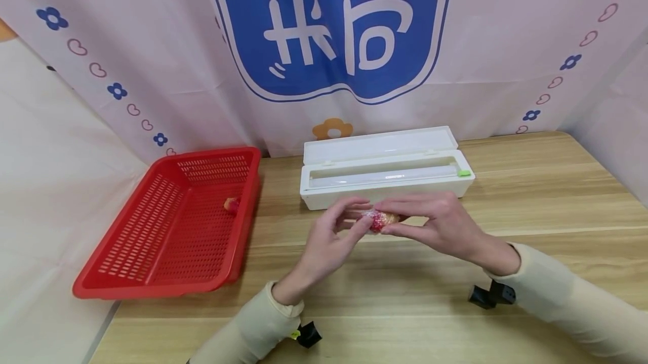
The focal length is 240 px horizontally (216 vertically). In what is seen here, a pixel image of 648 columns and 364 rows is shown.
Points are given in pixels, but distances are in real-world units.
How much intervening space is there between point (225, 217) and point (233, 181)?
0.11 metres

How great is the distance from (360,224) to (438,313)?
0.728ft

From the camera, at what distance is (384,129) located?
61.8 centimetres

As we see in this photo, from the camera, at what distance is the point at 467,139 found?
2.111ft

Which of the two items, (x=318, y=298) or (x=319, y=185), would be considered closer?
(x=318, y=298)

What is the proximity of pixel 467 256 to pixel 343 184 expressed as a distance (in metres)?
0.26

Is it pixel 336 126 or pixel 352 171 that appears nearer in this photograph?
pixel 352 171

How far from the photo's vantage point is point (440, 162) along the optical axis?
20.99 inches

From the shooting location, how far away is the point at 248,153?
22.55 inches

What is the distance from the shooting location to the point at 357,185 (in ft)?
1.59

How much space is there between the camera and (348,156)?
0.54 metres

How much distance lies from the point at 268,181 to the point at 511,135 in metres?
0.65

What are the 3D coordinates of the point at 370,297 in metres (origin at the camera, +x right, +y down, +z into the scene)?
(0.066, 0.218, 0.414)

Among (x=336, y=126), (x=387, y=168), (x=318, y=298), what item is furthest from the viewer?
(x=336, y=126)

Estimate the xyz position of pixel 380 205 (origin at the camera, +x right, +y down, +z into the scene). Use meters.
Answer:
(0.065, 0.034, 0.328)

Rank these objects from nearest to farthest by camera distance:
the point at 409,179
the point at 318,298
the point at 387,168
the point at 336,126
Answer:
the point at 318,298
the point at 409,179
the point at 387,168
the point at 336,126

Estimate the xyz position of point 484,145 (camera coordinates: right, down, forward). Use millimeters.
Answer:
(390, -106, 624)

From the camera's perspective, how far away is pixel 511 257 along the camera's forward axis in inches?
11.19

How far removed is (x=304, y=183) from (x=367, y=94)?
256 millimetres

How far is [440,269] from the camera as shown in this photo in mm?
432

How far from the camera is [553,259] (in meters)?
0.29

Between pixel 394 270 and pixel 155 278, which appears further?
pixel 155 278

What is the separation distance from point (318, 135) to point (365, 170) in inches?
6.91
